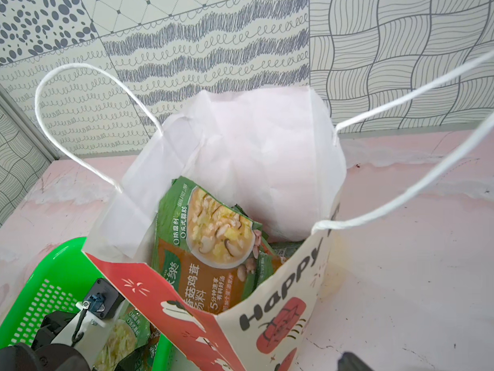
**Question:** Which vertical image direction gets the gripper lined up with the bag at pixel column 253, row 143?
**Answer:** up

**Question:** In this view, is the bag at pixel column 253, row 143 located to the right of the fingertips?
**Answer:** yes

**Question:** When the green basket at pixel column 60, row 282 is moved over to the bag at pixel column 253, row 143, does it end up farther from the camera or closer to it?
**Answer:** closer

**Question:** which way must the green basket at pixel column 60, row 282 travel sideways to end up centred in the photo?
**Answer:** right

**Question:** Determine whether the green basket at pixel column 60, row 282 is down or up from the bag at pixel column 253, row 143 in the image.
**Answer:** down

